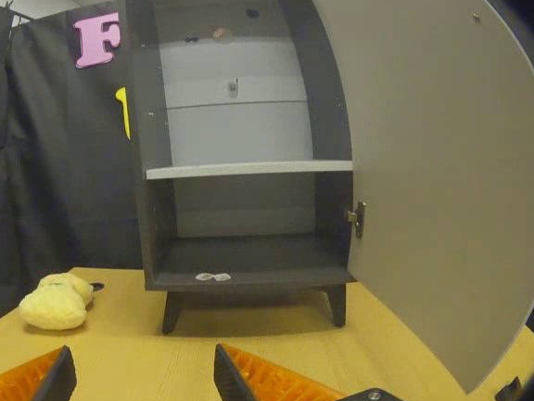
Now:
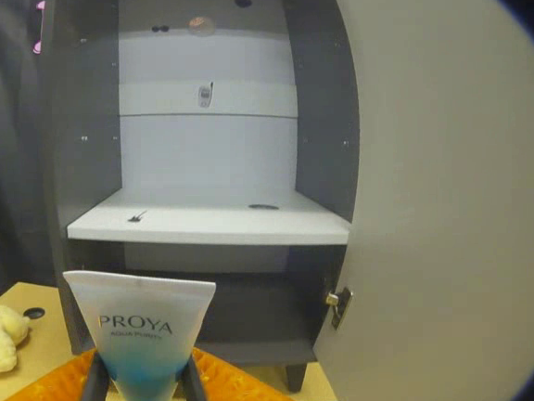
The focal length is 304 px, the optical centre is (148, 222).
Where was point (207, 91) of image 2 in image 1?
[234, 85]
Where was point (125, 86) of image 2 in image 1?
[169, 86]
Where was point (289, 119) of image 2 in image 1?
[300, 102]
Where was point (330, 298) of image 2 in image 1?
[350, 216]
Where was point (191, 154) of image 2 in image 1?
[227, 135]
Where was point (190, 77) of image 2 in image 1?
[219, 75]
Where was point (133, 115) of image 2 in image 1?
[177, 108]
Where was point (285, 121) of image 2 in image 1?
[297, 104]
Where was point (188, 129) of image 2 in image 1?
[223, 116]
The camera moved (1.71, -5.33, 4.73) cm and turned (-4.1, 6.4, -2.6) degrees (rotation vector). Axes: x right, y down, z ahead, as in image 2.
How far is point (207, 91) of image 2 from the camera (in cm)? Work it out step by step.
Same point in image 1: (234, 85)
Lens distortion: too large to triangulate
Depth by eye ≈ 21.2 cm
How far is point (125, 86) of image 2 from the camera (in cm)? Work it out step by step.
Same point in image 1: (169, 86)
Lens distortion: too large to triangulate
Depth by eye ≈ 22.1 cm
